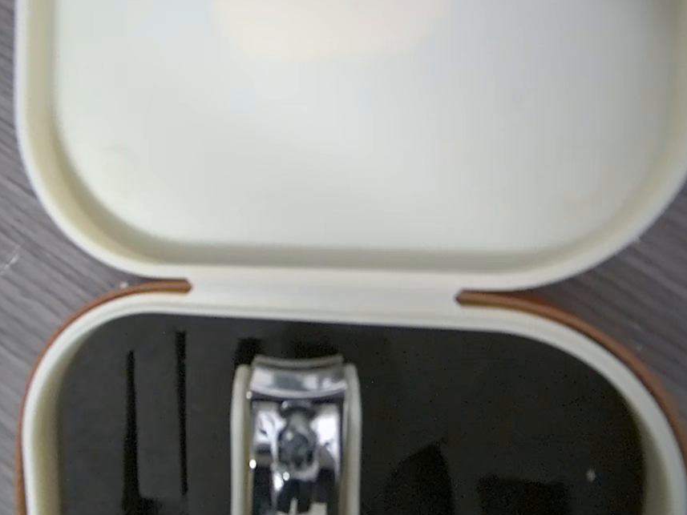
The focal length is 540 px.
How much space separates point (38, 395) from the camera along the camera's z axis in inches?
3.66

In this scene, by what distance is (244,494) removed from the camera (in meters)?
0.081

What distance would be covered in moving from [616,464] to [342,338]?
48 mm

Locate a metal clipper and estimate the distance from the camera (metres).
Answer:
(295, 420), 0.080 metres

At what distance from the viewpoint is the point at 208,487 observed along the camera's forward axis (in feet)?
0.318

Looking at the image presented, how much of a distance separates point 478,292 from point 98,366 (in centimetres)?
6.6

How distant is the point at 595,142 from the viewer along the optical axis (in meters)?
0.087

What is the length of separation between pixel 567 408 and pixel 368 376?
0.033m

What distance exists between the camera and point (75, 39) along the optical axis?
0.306 ft

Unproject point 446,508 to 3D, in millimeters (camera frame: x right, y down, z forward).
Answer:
(17, 40, 94)

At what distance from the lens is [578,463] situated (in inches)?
3.62

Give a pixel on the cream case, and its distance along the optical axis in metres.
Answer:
[54,462], 0.098 metres

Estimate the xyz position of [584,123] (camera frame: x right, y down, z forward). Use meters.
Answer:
(0.038, -0.020, 0.086)

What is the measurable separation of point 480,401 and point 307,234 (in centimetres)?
3.8

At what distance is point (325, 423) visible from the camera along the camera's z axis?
0.081 meters

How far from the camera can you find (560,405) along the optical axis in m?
0.091
